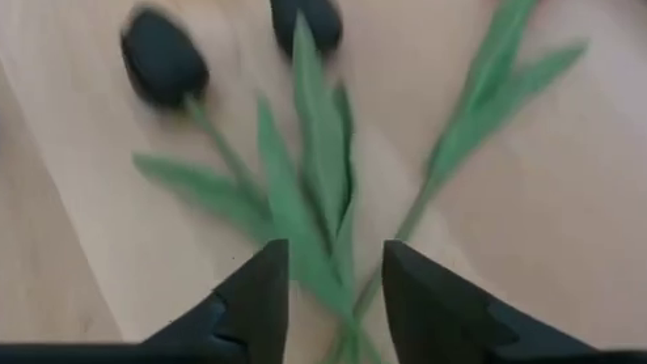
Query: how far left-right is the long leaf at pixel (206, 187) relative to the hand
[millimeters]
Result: Left by 53 mm.
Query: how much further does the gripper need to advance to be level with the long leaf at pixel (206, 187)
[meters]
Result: Approximately 0.081 m.
